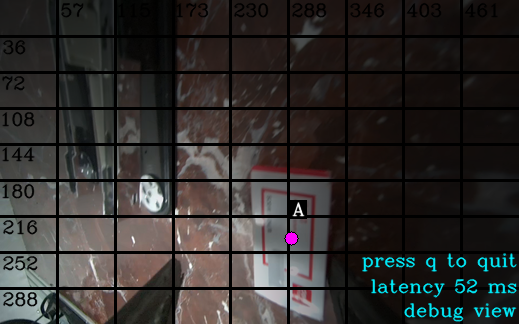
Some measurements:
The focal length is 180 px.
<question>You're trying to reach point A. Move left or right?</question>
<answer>right</answer>
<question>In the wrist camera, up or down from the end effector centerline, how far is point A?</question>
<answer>up 1.4 cm</answer>
